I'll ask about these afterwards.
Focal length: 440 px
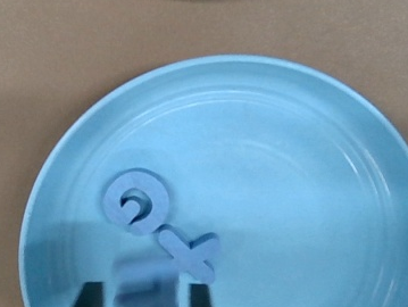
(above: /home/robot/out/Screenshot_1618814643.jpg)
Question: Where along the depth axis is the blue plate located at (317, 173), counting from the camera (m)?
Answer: 0.22 metres

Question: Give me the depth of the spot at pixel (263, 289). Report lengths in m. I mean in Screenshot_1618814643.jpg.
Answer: 0.23 metres

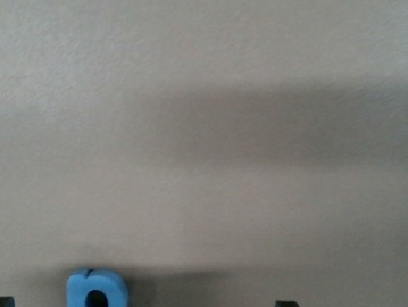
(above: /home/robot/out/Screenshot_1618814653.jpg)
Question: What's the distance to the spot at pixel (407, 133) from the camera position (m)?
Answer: 0.17 metres

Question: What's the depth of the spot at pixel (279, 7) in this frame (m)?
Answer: 0.17 metres

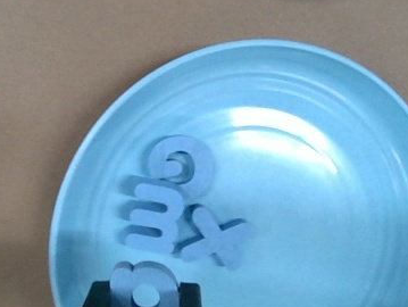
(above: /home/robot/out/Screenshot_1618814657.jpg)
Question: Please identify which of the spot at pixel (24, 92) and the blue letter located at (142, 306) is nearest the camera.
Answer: the blue letter located at (142, 306)

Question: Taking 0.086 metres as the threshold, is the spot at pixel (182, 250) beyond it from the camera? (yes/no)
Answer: yes

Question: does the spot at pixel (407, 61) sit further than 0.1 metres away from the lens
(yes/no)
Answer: yes

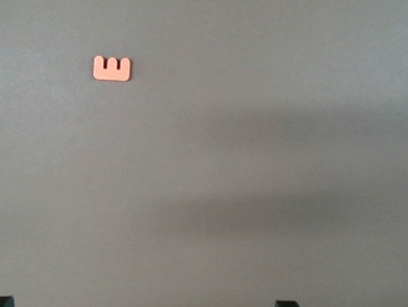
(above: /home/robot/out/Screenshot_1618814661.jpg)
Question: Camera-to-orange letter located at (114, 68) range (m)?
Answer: 0.38 metres

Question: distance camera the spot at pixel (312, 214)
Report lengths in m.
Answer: 0.43 metres

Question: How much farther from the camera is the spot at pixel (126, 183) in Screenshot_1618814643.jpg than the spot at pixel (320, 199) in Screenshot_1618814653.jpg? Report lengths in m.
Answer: 0.03 metres

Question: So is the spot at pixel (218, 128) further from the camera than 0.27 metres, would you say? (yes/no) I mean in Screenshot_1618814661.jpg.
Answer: yes

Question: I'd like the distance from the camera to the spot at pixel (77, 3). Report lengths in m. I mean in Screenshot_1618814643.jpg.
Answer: 0.20 metres

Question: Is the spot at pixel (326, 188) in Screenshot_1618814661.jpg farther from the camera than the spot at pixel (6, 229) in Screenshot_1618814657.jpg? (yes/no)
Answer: yes

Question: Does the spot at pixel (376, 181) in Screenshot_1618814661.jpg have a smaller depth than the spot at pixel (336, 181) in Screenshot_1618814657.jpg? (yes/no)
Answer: no

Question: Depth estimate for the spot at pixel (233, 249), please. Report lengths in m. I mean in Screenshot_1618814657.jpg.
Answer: 0.22 metres

